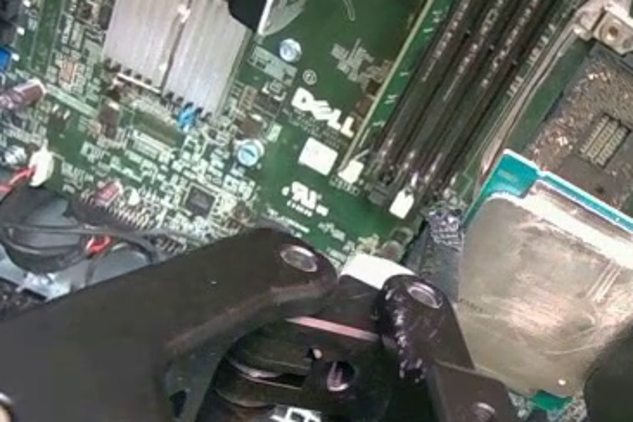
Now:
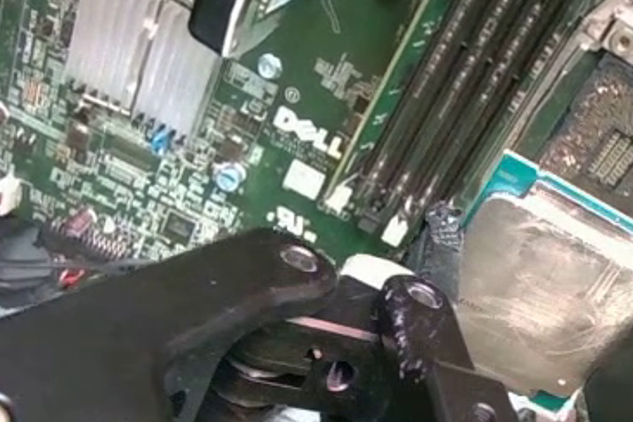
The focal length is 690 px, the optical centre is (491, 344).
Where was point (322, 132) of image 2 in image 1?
[336, 112]
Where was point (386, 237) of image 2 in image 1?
[394, 209]
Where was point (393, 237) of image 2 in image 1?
[400, 209]
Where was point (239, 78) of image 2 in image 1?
[261, 61]
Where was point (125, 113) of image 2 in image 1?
[155, 91]
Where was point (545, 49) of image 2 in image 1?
[542, 38]
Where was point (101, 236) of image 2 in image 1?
[126, 207]
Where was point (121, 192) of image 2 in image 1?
[147, 166]
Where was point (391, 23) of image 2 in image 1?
[402, 12]
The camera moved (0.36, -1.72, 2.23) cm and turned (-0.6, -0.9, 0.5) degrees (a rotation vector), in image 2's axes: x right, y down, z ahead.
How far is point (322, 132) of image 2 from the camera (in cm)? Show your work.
In image 1: (336, 112)
Lens distortion: small
Corrected for the turn = (336, 112) rotated by (0.6, 0.9, -0.5) degrees = (345, 106)
Disparity in y = 106 - 132 = -26 px
Pixels from centre = 106 - 344 = -238 px
Depth = (focal length · move down - pixels from centre · move ahead) / disparity = (690 · (-1.72) - (-238) · 2.23) / (-26) = (-1186.8 - (-530.74)) / (-26) = -656.06 / (-26) = 25.2 cm
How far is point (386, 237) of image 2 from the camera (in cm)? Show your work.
In image 1: (394, 209)
Lens distortion: small
Corrected for the turn = (394, 209) rotated by (0.6, 0.9, -0.5) degrees = (404, 203)
Disparity in y = 203 - 237 = -34 px
Pixels from centre = 203 - 344 = -141 px
Depth = (focal length · move down - pixels from centre · move ahead) / disparity = (690 · (-1.72) - (-141) · 2.23) / (-34) = (-1186.8 - (-314.43)) / (-34) = -872.37 / (-34) = 25.7 cm
